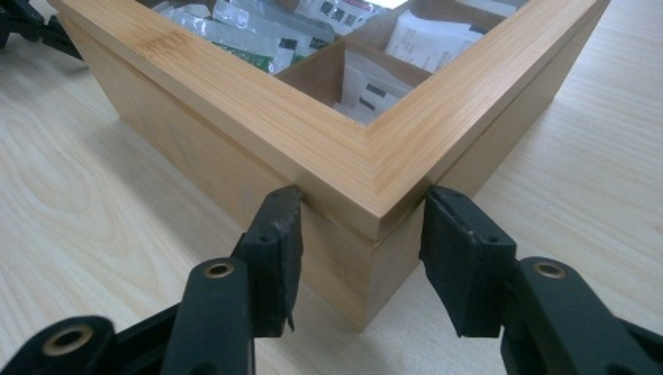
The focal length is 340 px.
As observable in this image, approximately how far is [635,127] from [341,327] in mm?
242

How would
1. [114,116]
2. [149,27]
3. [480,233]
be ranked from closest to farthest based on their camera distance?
1. [480,233]
2. [149,27]
3. [114,116]

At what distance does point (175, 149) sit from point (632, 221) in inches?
9.86

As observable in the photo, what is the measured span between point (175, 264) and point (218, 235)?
0.082 ft

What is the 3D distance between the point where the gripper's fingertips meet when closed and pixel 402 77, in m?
0.069

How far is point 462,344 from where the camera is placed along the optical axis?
0.479 feet

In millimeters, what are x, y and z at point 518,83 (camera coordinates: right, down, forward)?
(60, -34, 109)

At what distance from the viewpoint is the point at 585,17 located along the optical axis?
0.161 metres

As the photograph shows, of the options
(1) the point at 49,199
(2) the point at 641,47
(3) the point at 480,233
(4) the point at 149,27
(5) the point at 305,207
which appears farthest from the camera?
(2) the point at 641,47

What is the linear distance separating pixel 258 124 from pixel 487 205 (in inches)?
5.88

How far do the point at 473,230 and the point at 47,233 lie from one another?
8.56 inches

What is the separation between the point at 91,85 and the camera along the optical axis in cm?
26.8

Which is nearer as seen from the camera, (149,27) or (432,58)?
(149,27)

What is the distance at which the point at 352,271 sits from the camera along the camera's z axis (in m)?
0.097

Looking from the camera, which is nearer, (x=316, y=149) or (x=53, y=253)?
(x=316, y=149)

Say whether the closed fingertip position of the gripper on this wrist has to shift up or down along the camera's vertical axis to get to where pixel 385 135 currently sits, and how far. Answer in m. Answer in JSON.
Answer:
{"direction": "up", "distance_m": 0.020}

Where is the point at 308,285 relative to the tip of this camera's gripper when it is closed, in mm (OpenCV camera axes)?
(-19, 39, 47)

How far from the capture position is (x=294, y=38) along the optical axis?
0.544 ft

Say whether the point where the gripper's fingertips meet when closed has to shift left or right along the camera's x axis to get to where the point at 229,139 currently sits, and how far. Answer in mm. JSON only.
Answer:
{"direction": "left", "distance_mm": 40}

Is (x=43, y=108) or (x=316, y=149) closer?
(x=316, y=149)

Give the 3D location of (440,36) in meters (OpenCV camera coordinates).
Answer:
(0.055, -0.076, 0.170)

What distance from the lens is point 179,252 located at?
177mm

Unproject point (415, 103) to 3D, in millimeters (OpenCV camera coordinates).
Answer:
(24, -24, 96)

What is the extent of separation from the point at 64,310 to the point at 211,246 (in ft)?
0.232

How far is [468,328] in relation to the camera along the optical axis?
2.84 inches

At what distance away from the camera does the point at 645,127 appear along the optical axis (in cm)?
23.0

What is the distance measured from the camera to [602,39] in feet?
1.007
